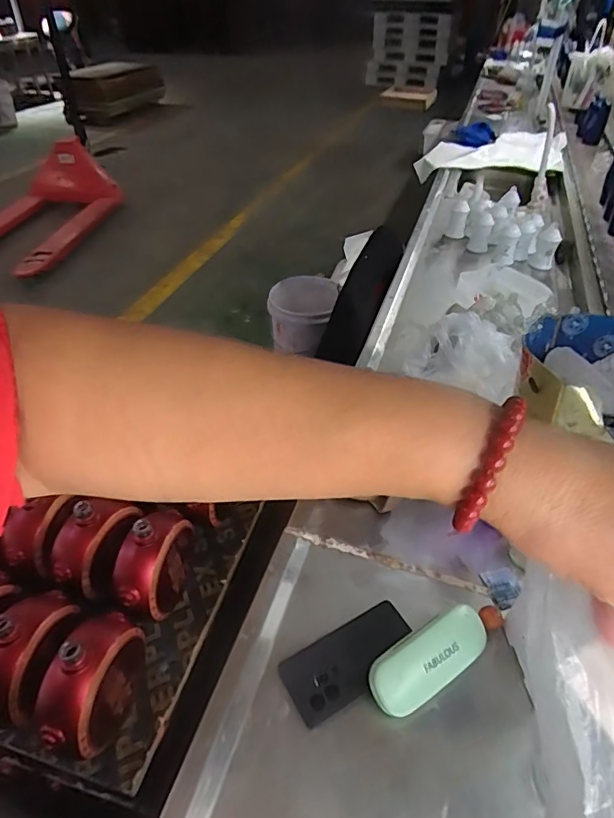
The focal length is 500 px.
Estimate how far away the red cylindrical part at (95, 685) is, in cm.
56.1
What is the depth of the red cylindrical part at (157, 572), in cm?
66.6
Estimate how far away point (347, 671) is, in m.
0.588
